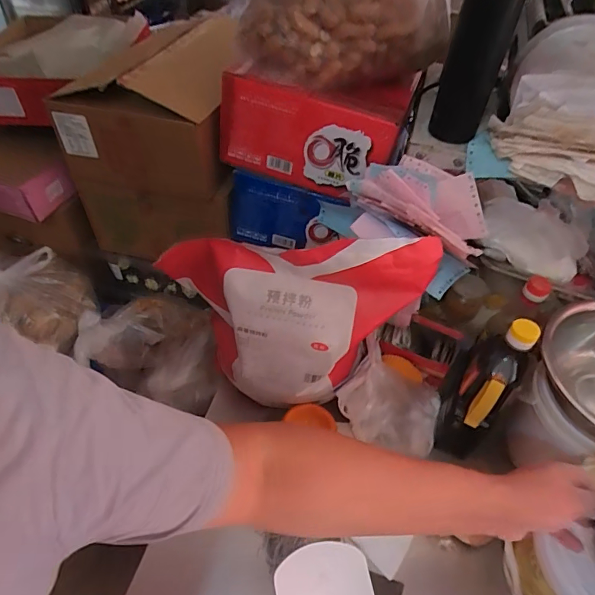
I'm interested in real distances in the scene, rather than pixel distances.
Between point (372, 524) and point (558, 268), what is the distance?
547 mm

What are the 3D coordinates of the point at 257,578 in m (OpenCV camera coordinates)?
(-0.055, 0.385, 0.605)

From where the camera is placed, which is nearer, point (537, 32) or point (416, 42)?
point (537, 32)

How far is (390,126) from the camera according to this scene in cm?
58.4

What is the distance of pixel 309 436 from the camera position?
1.279ft

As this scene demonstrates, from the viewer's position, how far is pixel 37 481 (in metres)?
0.221

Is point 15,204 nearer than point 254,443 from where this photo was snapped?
No

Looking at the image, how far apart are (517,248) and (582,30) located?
30.6cm

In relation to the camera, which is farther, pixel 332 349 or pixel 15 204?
pixel 15 204

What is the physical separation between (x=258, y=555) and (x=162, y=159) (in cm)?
60.9

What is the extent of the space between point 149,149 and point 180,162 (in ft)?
0.164

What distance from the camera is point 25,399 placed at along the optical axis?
216 mm

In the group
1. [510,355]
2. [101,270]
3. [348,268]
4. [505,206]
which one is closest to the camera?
[348,268]

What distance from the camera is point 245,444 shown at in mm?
380

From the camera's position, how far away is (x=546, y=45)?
51.3cm

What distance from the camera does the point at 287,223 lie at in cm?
73.5

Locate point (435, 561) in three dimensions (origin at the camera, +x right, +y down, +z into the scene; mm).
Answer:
(220, 421, 703)

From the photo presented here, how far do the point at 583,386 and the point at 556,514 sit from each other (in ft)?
0.950

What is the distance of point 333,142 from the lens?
2.039 ft

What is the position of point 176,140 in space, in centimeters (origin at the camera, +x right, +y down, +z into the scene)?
(-18.4, -23.8, 67.0)

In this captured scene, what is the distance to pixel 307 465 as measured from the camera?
37.6 cm

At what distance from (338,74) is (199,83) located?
301 millimetres

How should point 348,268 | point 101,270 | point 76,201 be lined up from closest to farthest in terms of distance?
point 348,268, point 76,201, point 101,270
